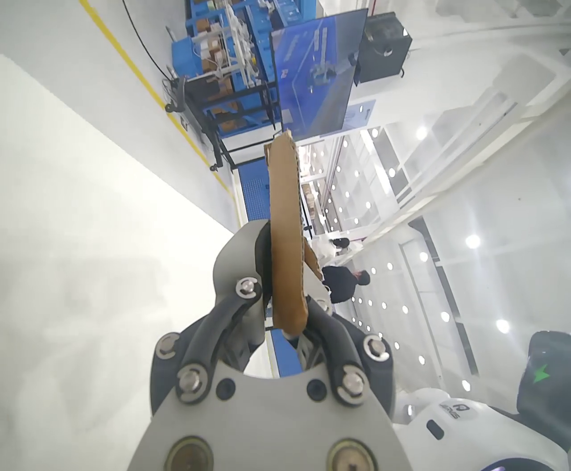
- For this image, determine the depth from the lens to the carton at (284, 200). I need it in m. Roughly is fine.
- Depth: 0.11 meters.
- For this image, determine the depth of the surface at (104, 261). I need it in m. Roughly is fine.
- Depth: 0.21 meters.
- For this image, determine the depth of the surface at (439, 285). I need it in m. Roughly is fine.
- Depth: 4.20 meters.
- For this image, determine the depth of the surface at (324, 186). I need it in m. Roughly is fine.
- Depth: 6.39 meters.
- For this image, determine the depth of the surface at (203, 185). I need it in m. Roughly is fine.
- Depth: 2.38 meters.
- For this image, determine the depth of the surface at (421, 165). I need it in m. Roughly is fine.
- Depth: 4.07 meters.
